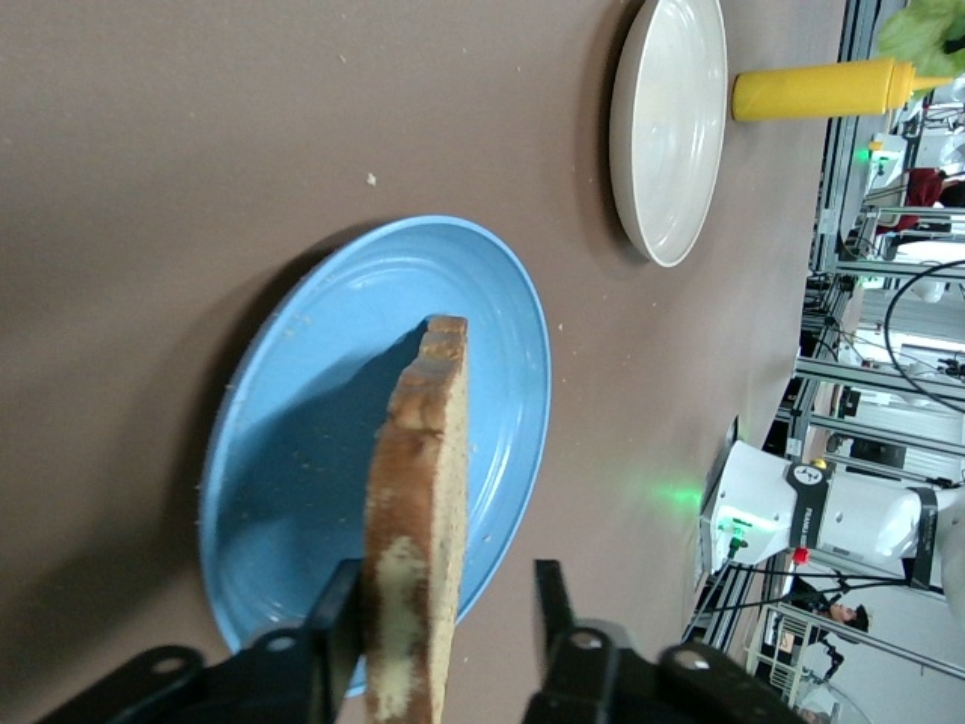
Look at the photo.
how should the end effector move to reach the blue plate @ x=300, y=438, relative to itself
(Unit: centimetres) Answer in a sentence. Relative to the gripper's fingertips, the blue plate @ x=300, y=438 is positioned 6.1 centimetres to the left, 3.0 centimetres up and 6.1 centimetres forward.
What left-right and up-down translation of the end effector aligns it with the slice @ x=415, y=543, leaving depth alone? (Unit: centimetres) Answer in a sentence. The lateral and vertical move bringing the gripper in line with the slice @ x=415, y=543 is 0.7 centimetres to the left and 2.3 centimetres up.
